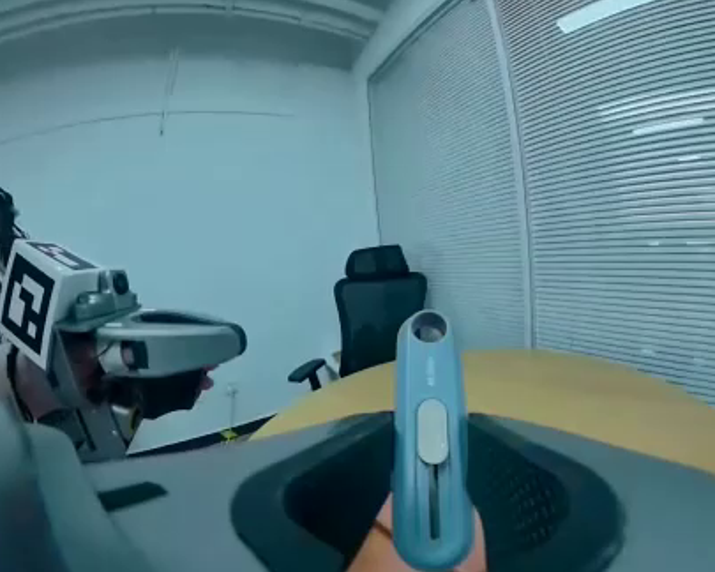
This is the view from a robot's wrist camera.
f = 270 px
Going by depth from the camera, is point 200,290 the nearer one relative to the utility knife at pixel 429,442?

No

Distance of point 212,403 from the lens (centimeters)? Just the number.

163.7

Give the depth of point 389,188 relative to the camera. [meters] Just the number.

1.636

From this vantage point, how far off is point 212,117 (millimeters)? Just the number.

1579

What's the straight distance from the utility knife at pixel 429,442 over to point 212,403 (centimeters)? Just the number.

194.8

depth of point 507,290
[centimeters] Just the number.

94.5

